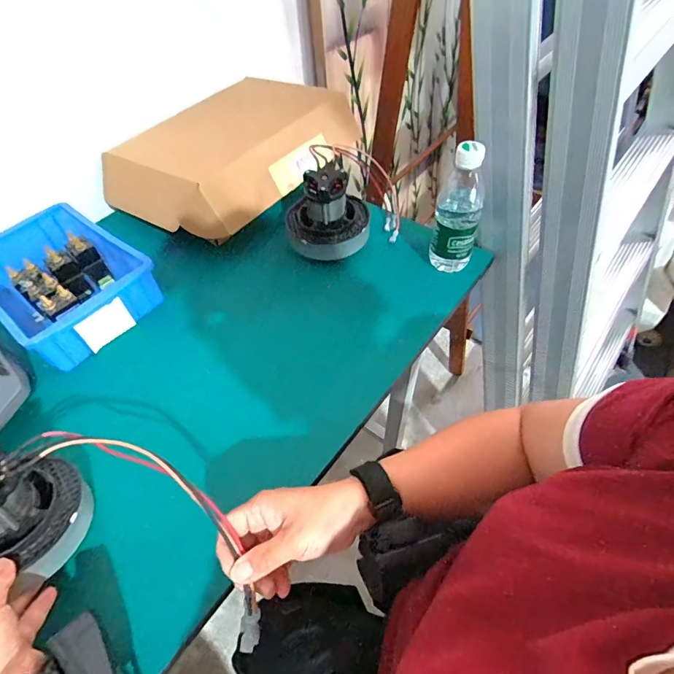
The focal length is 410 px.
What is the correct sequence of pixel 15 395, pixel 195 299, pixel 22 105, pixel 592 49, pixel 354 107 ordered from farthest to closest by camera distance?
pixel 354 107
pixel 22 105
pixel 592 49
pixel 195 299
pixel 15 395

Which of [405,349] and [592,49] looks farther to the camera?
[592,49]

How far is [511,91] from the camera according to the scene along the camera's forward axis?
1.615 feet

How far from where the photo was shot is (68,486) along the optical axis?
0.396 metres

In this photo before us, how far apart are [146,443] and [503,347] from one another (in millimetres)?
628

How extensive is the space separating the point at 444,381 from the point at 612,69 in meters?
0.922

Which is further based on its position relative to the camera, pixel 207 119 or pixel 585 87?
pixel 585 87

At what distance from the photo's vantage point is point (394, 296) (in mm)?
595

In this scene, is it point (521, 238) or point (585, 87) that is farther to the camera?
point (585, 87)

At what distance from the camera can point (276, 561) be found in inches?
12.24

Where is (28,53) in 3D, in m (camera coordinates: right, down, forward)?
(-0.586, -0.537, 0.779)

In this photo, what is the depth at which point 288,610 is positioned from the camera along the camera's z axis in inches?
21.17

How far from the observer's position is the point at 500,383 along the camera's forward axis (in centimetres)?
83.0

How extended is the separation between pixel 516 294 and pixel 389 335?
11.17 inches

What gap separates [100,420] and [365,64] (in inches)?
42.15

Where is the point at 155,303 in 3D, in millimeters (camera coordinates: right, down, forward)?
(-256, -47, 578)

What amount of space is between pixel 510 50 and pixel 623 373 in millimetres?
1188

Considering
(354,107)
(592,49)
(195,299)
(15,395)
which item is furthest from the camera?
(354,107)

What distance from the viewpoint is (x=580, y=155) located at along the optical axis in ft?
3.422

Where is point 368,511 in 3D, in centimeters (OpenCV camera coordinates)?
(2.6, 14.2, 33.4)

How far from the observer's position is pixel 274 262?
0.609 meters

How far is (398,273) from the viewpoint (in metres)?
0.620

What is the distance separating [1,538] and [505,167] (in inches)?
26.96
